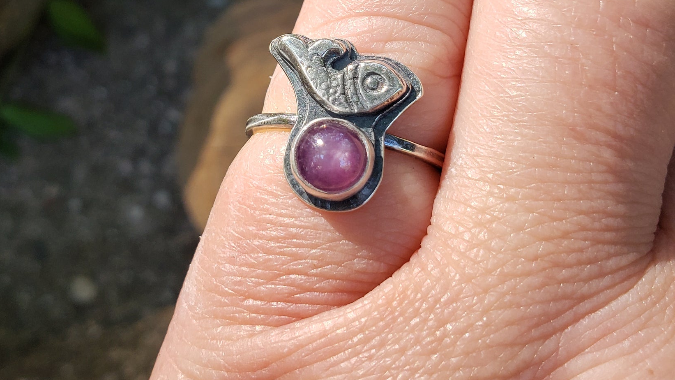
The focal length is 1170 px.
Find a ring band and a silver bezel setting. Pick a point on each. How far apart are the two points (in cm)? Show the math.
Ring band: at (387, 138), depth ≈ 11.4 cm
Silver bezel setting: at (344, 191), depth ≈ 11.1 cm
Difference in the image plane ≈ 0.6 cm
Depth difference = 11.4 − 11.1 = 0.3 cm
Total distance = √(difference in the image plane² + depth difference²) = √(0.6² + 0.3²) = 0.7 cm
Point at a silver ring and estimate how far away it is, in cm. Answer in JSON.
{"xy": [340, 119], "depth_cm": 11.2}
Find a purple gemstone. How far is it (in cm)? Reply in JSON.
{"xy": [331, 156], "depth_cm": 11.1}
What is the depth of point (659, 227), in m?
0.114
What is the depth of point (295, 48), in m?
0.116
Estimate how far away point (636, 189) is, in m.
0.112
